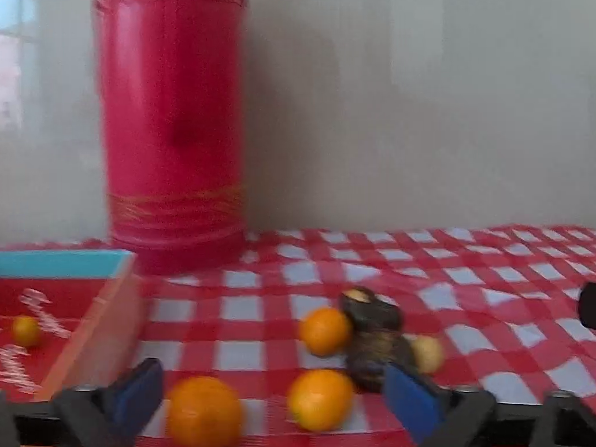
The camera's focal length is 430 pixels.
Operator: To widen the gap between the tiny orange fruit @ <205, 409> and the small yellow fruit @ <321, 396> by nudging only the small yellow fruit @ <321, 396>, which side of the small yellow fruit @ <321, 396> do you touch, left or right, in the camera's view?
a. right
b. left
Robot: b. left
Operator: If the small yellow fruit @ <321, 396> stays put and the tiny orange fruit @ <205, 409> is nudged sideways toward it, is the tiny orange fruit @ <205, 409> nudged right or left?
a. right
b. left
Robot: a. right
